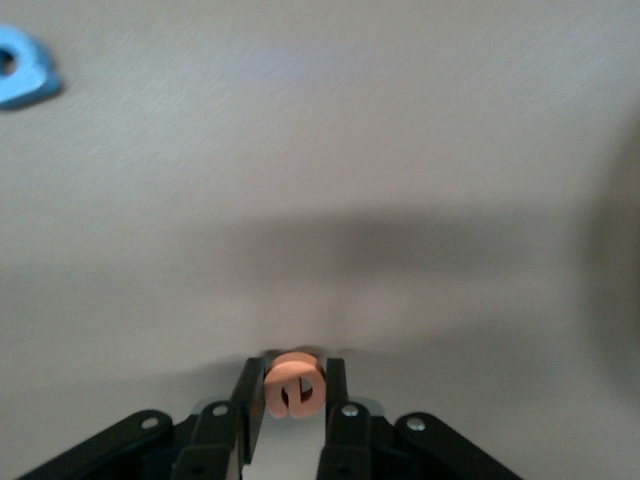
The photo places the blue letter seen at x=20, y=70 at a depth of 138 mm.
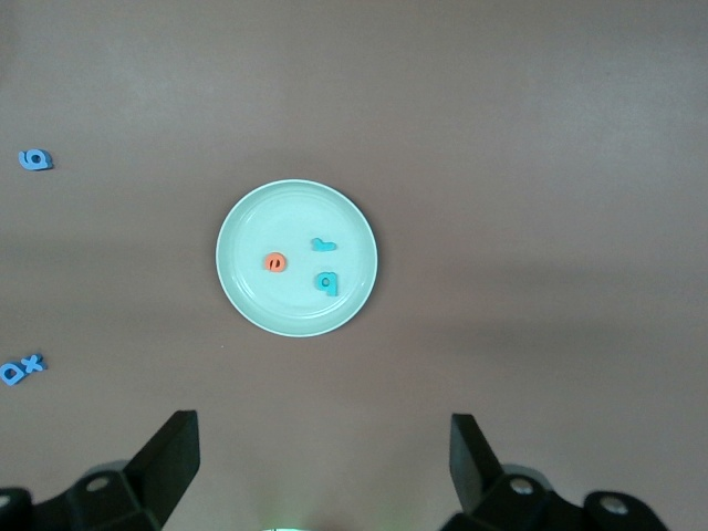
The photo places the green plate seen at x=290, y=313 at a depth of 562 mm.
